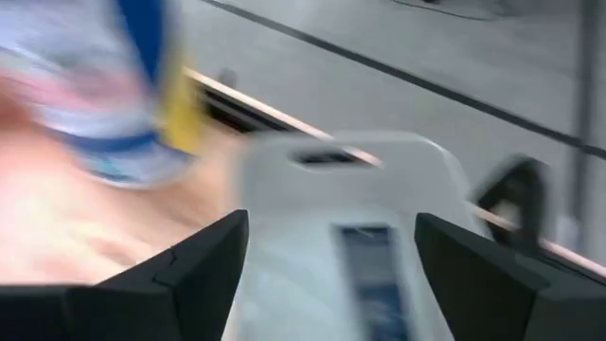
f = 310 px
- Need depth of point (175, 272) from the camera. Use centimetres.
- 6.3 cm
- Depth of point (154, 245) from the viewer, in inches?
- 9.1 in
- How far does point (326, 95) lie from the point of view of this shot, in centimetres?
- 162.7 cm
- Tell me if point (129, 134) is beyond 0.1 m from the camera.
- yes
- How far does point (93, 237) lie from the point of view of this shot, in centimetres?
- 23.0 cm
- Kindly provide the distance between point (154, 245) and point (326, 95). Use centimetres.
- 148.9 cm
